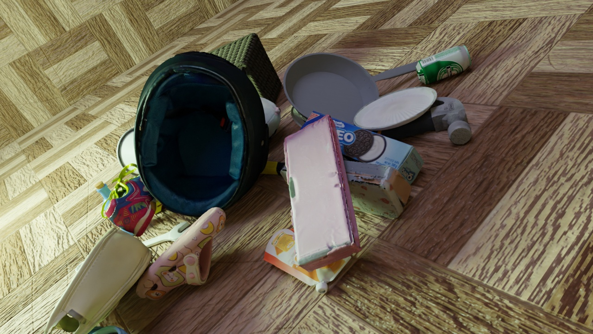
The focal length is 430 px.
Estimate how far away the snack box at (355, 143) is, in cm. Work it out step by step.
Edge pixels: (306, 121), (421, 169)
Real span ~ 21.0 cm
Apparent span = sqrt((421 - 306)**2 + (169 - 121)**2) = 125 px
Depth = focal length * real span / apparent span = 430 * 21.0 / 125 = 72.2 cm
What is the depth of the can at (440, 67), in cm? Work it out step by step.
Edge pixels: (417, 74), (470, 55)
Real span ~ 11.4 cm
Apparent span = sqrt((470 - 417)**2 + (74 - 55)**2) = 56 px
Depth = focal length * real span / apparent span = 430 * 11.4 / 56 = 87.5 cm
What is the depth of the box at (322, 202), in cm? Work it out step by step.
Edge pixels: (308, 124), (328, 264)
Real span ~ 20.5 cm
Apparent span = sqrt((328 - 308)**2 + (264 - 124)**2) = 141 px
Depth = focal length * real span / apparent span = 430 * 20.5 / 141 = 62.5 cm
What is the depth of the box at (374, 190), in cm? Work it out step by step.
Edge pixels: (348, 187), (411, 187)
Real span ~ 9.9 cm
Apparent span = 411 - 348 = 63 px
Depth = focal length * real span / apparent span = 430 * 9.9 / 63 = 67.6 cm
